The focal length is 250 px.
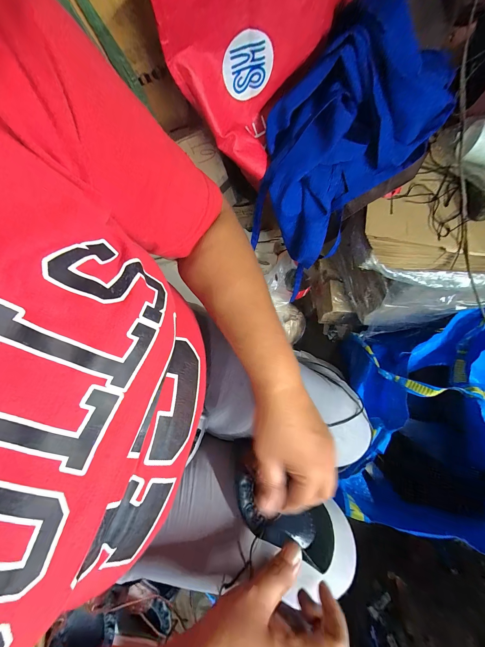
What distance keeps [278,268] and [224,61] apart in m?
0.357

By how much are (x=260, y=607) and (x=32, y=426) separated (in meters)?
0.227

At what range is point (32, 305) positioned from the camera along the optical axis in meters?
0.124

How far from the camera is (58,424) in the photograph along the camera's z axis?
128 millimetres

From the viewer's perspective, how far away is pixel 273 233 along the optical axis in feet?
1.968

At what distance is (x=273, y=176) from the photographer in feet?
1.198

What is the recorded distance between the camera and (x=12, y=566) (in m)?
0.105

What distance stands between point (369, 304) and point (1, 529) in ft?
2.064

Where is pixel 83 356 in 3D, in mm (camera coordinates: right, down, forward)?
(-92, 19, 136)

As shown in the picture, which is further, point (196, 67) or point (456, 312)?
point (456, 312)

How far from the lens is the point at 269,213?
21.75 inches

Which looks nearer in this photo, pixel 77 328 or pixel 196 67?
pixel 77 328

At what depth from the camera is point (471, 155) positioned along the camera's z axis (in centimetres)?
40.6

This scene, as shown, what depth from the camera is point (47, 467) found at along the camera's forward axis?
4.80 inches

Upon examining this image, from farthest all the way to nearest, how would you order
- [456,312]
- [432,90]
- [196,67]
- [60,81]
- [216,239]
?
1. [456,312]
2. [432,90]
3. [196,67]
4. [216,239]
5. [60,81]

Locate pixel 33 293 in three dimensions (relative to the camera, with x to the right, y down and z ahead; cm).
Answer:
(-11.2, -1.6, 12.4)

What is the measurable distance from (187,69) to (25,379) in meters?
0.359

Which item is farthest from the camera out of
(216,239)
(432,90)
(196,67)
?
(432,90)

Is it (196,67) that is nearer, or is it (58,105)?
(58,105)

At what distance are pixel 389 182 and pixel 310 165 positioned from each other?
14.1 cm

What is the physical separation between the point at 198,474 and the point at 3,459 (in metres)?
0.235

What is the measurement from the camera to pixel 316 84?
1.067ft

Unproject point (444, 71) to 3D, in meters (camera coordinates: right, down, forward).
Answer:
(0.253, -0.320, 0.333)
